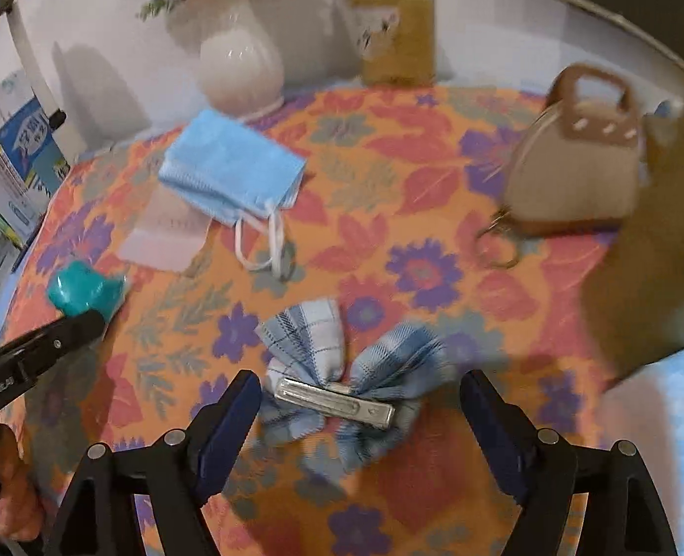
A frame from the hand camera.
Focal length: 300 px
Locate a small tan handbag and estimate the distance from the camera (centimetres).
x=572, y=166, 12.0 cm
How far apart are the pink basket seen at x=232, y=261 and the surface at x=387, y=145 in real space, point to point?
There isn't a pink basket in this view.
Judge whether the blue face mask lies more than 9 cm away from the camera.
yes
